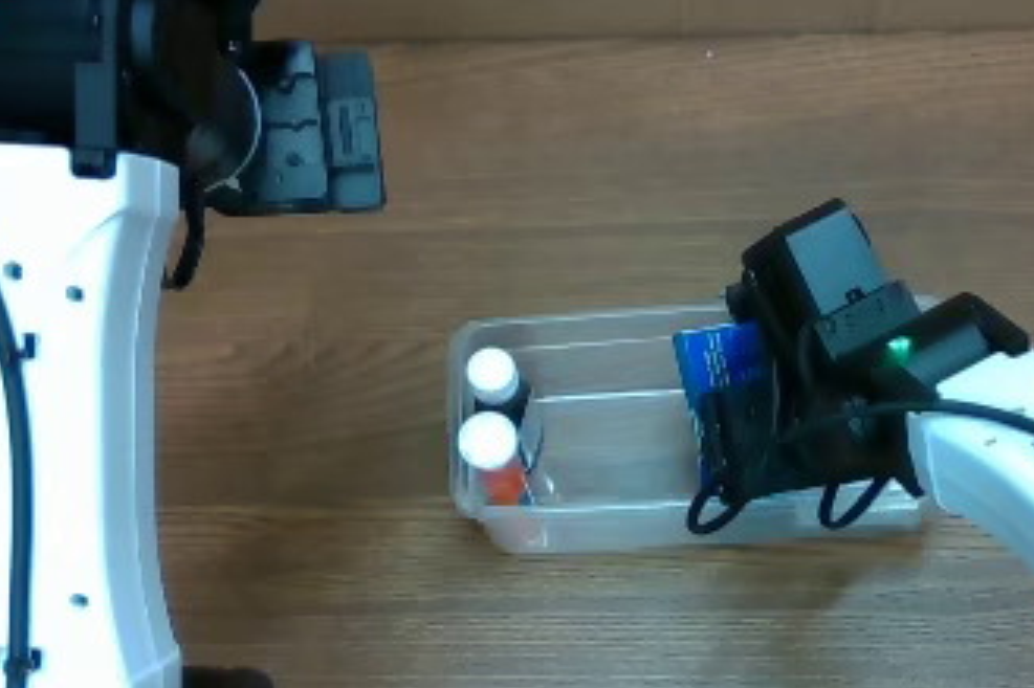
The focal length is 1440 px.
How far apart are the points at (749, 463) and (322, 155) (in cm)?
29.4
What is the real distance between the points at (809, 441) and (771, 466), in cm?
4.6
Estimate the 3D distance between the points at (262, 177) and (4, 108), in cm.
18.5
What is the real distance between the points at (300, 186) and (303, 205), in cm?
0.9
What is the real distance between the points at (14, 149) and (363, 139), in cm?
21.7
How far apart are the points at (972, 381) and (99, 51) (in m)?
0.353
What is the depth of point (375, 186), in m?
0.619
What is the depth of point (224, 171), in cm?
55.7
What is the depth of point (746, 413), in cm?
79.0
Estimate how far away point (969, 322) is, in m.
0.627
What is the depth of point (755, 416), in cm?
79.2
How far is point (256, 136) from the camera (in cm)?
56.9
